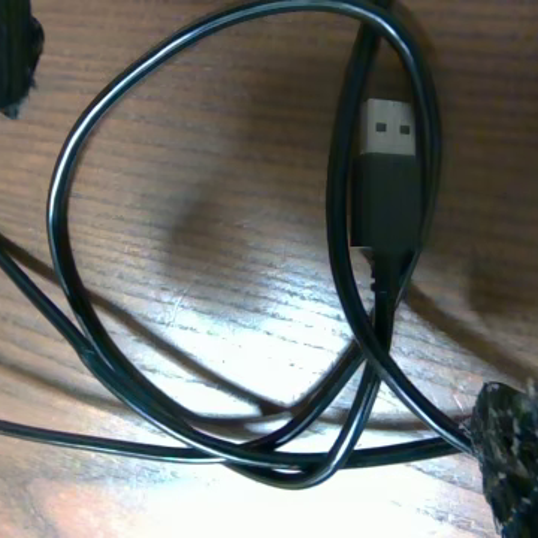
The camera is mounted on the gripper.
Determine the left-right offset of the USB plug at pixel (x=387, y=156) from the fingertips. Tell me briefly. About 38 mm to the right, I think.
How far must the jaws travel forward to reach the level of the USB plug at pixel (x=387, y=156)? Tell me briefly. 37 mm more.
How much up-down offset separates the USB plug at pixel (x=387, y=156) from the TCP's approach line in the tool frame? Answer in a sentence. You need 49 mm up.
